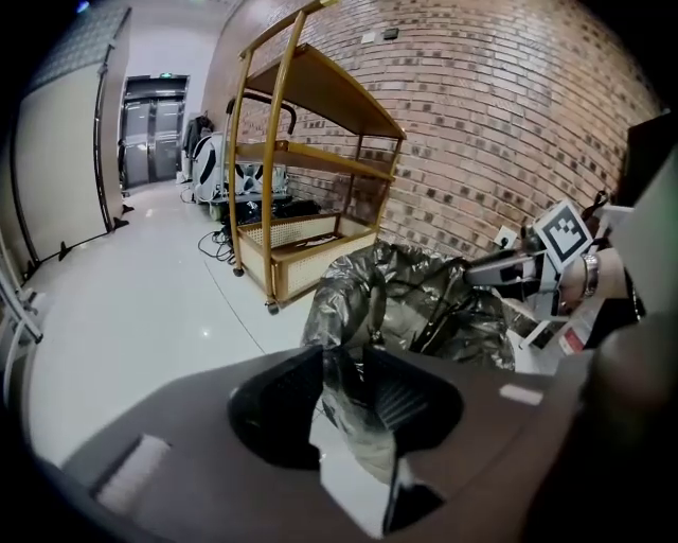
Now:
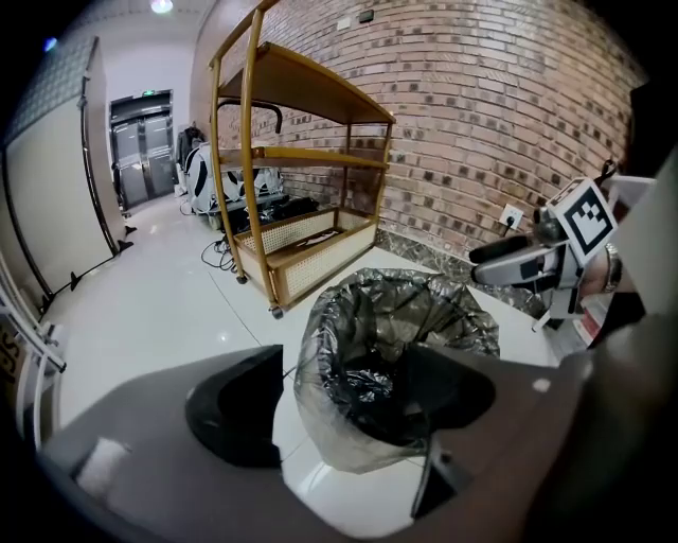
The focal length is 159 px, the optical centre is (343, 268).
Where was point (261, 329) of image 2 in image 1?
[254, 323]
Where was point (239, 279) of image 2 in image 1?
[236, 271]
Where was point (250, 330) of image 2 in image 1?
[244, 323]
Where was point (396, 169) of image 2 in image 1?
[401, 183]
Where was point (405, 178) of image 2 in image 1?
[408, 193]
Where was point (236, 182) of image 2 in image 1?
[242, 176]
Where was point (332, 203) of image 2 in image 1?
[334, 208]
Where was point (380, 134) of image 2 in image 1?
[390, 148]
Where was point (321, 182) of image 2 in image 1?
[326, 187]
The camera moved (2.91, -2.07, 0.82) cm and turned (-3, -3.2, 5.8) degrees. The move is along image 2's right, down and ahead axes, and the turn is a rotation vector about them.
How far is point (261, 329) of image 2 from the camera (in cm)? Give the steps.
In image 1: (254, 323)
Lens distortion: too large to triangulate
Estimated depth ≈ 43.9 cm
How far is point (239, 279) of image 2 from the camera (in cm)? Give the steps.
In image 1: (236, 271)
Lens distortion: too large to triangulate
Estimated depth ≈ 57.5 cm
